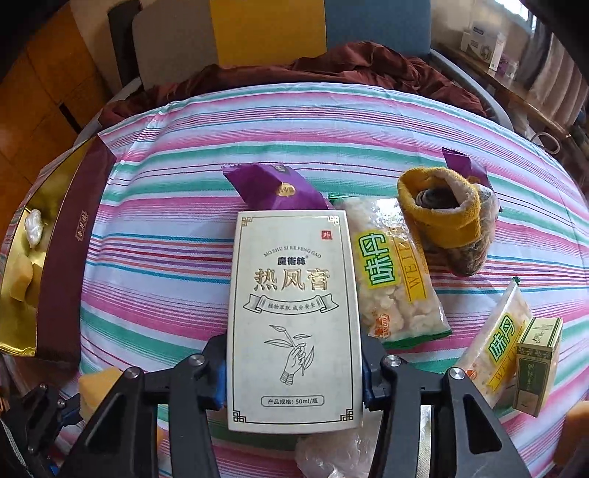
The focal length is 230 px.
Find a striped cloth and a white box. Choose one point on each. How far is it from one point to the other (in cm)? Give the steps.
Striped cloth: at (156, 292), depth: about 14.1 cm
White box: at (293, 329), depth: about 8.0 cm
Gap across the image: about 9.8 cm
Depth gap = 14.1 - 8.0 = 6.1 cm
Total distance = sqrt(gap across the image^2 + depth gap^2) = sqrt(9.8^2 + 6.1^2) = 11.5 cm
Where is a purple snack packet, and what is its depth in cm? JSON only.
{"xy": [267, 186], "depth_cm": 13.3}
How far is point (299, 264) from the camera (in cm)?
9.0
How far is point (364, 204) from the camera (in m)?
0.139
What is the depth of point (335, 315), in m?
0.082
